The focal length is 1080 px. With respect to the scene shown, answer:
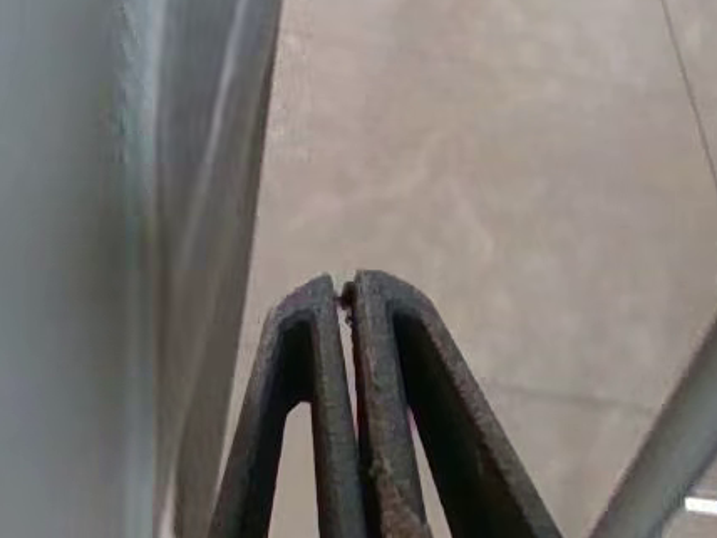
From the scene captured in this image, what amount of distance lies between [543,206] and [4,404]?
121.8 centimetres

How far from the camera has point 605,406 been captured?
109.1 centimetres

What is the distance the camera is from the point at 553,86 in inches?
60.63

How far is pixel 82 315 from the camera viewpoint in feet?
0.451

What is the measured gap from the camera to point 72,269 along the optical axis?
13.1 cm

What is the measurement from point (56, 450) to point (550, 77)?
146.4 cm

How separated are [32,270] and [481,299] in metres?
1.067

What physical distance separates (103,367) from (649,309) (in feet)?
3.694

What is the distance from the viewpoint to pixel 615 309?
1206 millimetres

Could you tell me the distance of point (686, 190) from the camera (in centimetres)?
140.3

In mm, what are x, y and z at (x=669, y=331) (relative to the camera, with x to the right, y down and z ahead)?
(333, 69, 1196)

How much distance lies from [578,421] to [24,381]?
97.7cm

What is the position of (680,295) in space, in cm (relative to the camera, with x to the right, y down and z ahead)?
(35.9, 3.2, 124.6)

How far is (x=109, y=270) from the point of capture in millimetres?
135

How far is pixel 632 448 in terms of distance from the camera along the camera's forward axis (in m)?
1.061

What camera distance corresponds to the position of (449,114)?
1.438 metres

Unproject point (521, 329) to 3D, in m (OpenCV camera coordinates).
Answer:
(0.170, 0.065, 1.156)

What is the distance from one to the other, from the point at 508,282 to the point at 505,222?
0.355 feet
